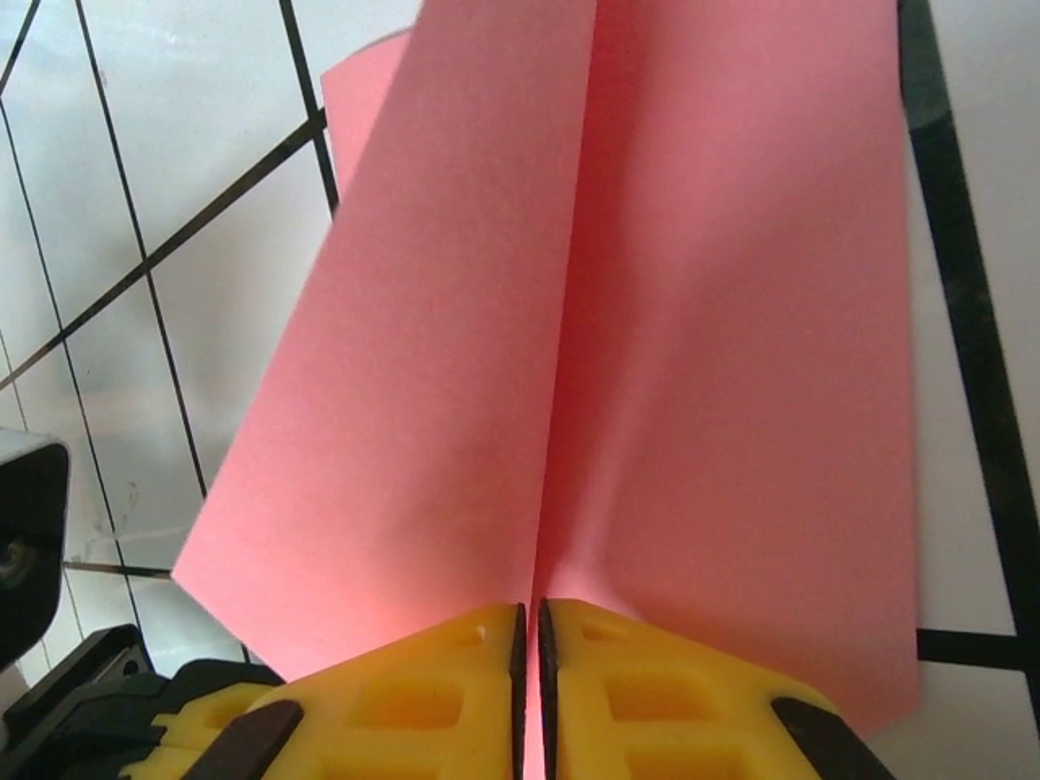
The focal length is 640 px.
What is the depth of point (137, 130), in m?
0.18
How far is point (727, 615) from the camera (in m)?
0.08
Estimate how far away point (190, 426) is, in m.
0.20
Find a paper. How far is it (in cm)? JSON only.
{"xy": [727, 472], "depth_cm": 8.0}
